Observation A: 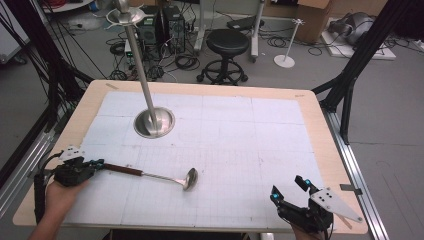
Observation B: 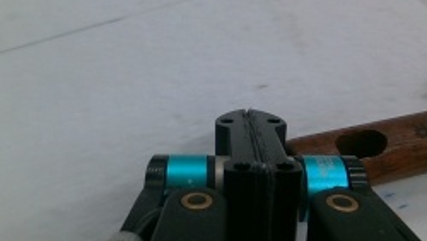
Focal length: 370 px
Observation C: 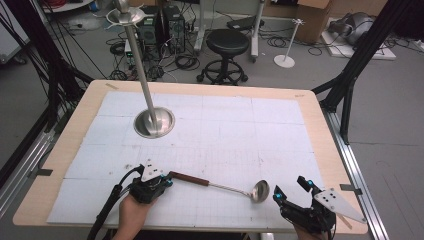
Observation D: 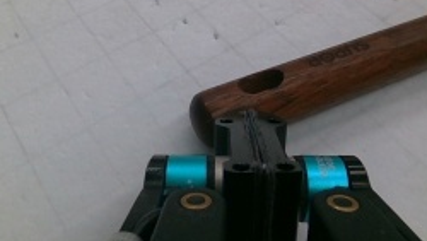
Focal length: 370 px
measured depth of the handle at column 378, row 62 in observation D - 123mm
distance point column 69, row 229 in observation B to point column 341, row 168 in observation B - 75mm
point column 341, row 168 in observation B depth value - 81mm
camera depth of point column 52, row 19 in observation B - 144mm
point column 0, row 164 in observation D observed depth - 114mm
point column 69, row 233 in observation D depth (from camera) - 104mm
